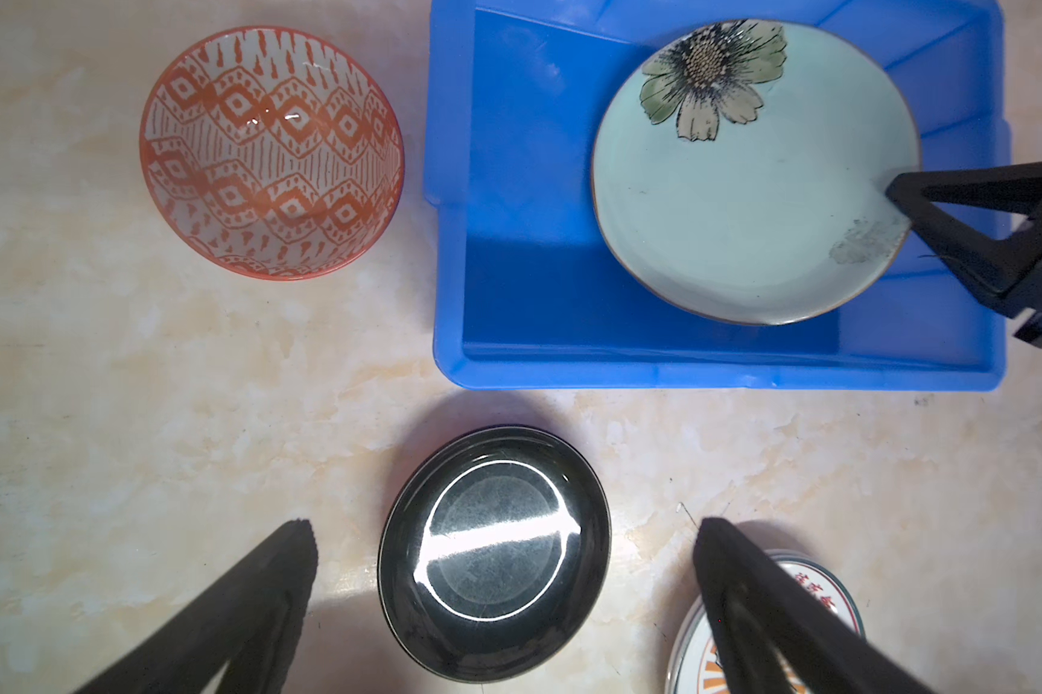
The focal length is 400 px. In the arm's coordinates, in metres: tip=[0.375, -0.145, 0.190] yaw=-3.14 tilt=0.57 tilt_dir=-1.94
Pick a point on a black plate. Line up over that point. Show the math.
Black plate: at (497, 534)
Where the gripper would land: (433, 416)
Error right in the picture ≈ 0.042 m
Error up in the picture ≈ -0.073 m
Picture right, in the arm's axes = (cos(yaw), sin(yaw)) = (cos(-3.14), sin(-3.14)) = (-1.000, -0.002)
Picture up, in the arm's axes = (-sin(yaw), cos(yaw)) = (0.002, -1.000)
Move = error right * picture right + error up * picture up = 0.042 * (-1.000, -0.002) + (-0.073) * (0.002, -1.000) = (-0.042, 0.073) m
Goal = tip + move = (0.375, -0.145) + (-0.042, 0.073) = (0.333, -0.072) m
Distance to move = sqrt((-0.042)^2 + 0.073^2) = 0.084 m
Lined up already (within 0.02 m)? 0.084 >= 0.02, so no
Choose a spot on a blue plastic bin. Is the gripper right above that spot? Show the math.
Blue plastic bin: at (545, 318)
Where the gripper would land: (433, 416)
Error right in the picture ≈ 0.077 m
Error up in the picture ≈ 0.062 m
Picture right, in the arm's axes = (cos(yaw), sin(yaw)) = (cos(-3.14), sin(-3.14)) = (-1.000, -0.002)
Picture up, in the arm's axes = (-sin(yaw), cos(yaw)) = (0.002, -1.000)
Move = error right * picture right + error up * picture up = 0.077 * (-1.000, -0.002) + 0.062 * (0.002, -1.000) = (-0.077, -0.062) m
Goal = tip + move = (0.375, -0.145) + (-0.077, -0.062) = (0.298, -0.207) m
Distance to move = sqrt((-0.077)^2 + (-0.062)^2) = 0.099 m
Lined up (within 0.02 m)? 0.099 >= 0.02, so no
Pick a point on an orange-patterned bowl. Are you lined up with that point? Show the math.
Orange-patterned bowl: at (272, 140)
Where the gripper would land: (433, 416)
Error right in the picture ≈ -0.097 m
Error up in the picture ≈ 0.155 m
Picture right, in the arm's axes = (cos(yaw), sin(yaw)) = (cos(-3.14), sin(-3.14)) = (-1.000, -0.002)
Picture up, in the arm's axes = (-sin(yaw), cos(yaw)) = (0.002, -1.000)
Move = error right * picture right + error up * picture up = -0.097 * (-1.000, -0.002) + 0.155 * (0.002, -1.000) = (0.097, -0.155) m
Goal = tip + move = (0.375, -0.145) + (0.097, -0.155) = (0.472, -0.300) m
Distance to move = sqrt(0.097^2 + (-0.155)^2) = 0.183 m
Lined up (within 0.02 m)? 0.183 >= 0.02, so no
